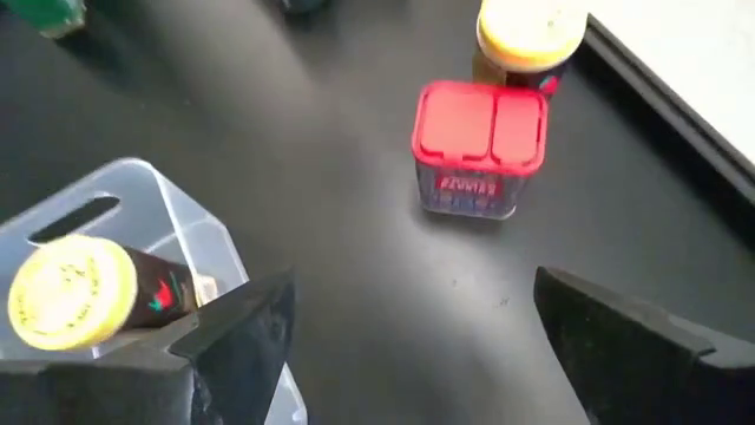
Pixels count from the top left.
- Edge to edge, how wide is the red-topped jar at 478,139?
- 0.065 metres
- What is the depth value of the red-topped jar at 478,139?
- 0.192 metres
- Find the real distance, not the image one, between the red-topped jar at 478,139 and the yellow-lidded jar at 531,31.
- 0.054 metres
